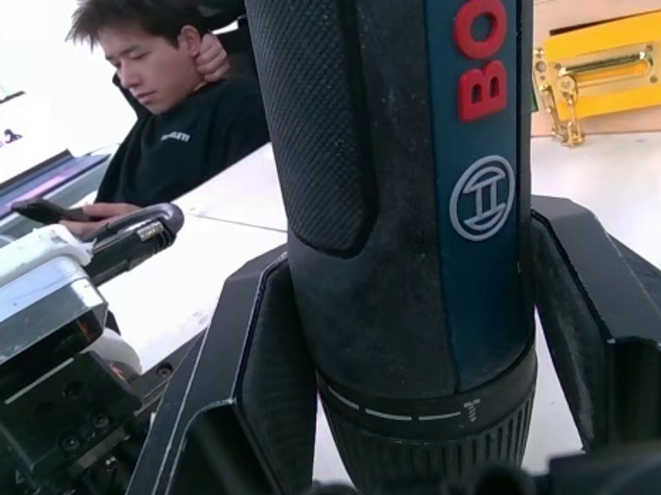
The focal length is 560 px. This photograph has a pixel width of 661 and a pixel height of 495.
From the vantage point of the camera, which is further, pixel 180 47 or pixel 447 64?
pixel 180 47

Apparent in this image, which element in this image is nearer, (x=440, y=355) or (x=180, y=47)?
(x=440, y=355)

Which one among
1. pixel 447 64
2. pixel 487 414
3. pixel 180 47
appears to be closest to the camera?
pixel 447 64

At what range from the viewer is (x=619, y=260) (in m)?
0.066

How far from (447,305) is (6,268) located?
126 mm

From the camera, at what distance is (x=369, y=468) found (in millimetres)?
91

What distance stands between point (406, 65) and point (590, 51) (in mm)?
378

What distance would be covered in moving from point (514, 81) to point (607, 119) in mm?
392

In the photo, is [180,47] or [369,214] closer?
[369,214]

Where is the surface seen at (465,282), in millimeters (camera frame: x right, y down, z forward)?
(17, 4, 70)

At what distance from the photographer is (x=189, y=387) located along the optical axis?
0.219ft

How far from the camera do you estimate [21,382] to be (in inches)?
6.19

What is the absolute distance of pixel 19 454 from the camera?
178mm

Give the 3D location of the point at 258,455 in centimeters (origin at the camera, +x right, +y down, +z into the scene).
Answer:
(-0.8, 2.4, 6.6)

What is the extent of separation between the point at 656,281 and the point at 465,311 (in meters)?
0.023

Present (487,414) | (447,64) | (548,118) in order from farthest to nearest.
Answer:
(548,118) → (487,414) → (447,64)

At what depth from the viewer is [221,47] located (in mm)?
964

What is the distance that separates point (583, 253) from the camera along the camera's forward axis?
0.068 meters

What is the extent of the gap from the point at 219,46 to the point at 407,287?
0.981m

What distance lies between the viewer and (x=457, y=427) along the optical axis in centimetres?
8.2

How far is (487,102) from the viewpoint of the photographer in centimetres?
6.2

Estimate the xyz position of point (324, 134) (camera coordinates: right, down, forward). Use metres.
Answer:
(-0.001, -0.013, 0.063)
